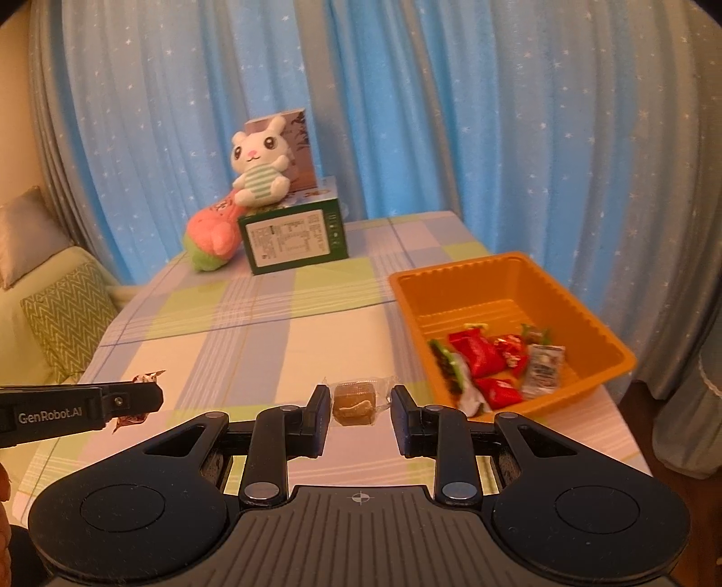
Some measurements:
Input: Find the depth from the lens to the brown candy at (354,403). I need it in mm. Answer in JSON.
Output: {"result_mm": 131}
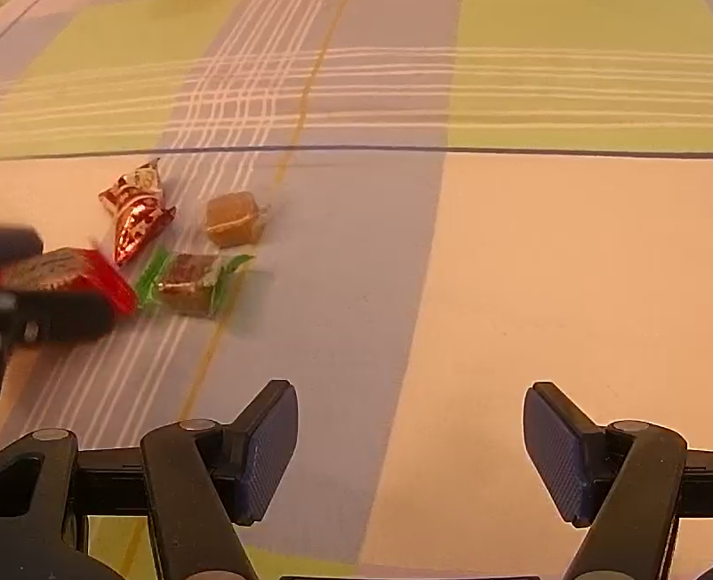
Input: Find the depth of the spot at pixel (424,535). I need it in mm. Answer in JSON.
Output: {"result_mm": 183}
